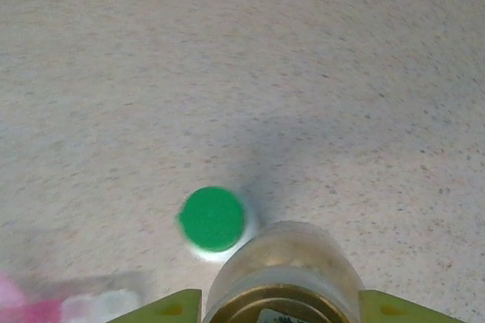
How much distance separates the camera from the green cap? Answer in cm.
23.5 cm
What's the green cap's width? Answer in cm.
4.1 cm
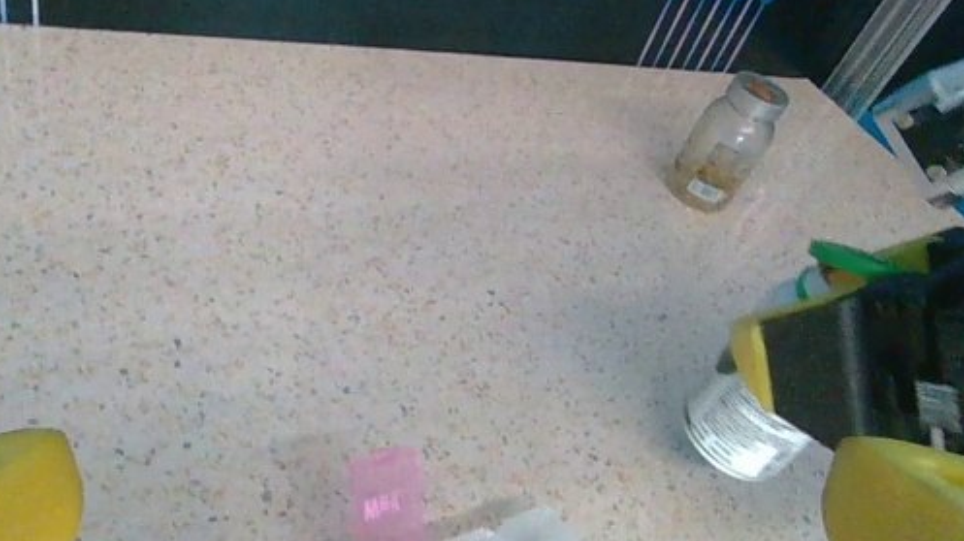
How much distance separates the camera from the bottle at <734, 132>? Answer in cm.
51.5 cm
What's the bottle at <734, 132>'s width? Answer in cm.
4.9 cm
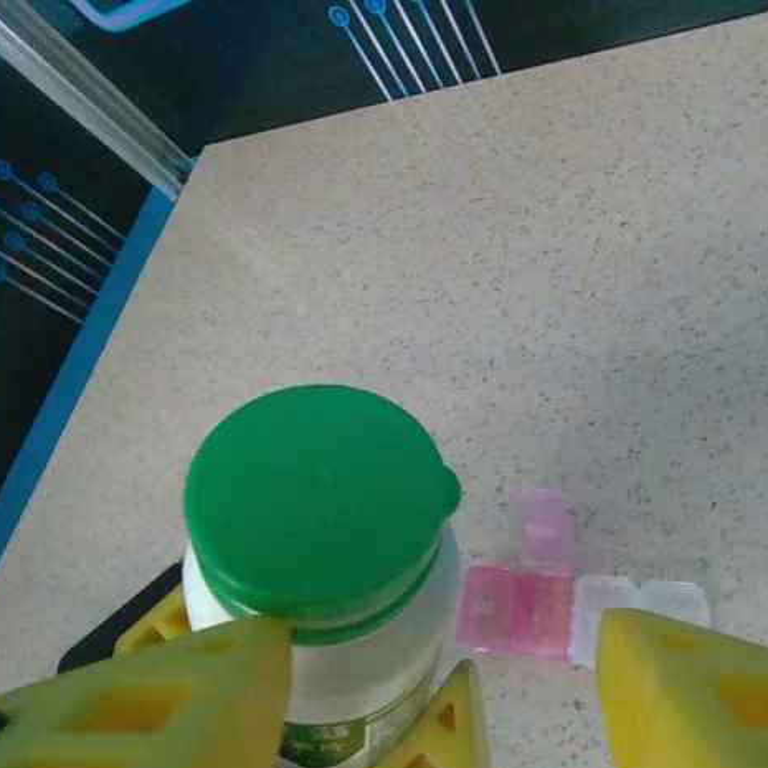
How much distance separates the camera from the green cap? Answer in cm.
9.1 cm
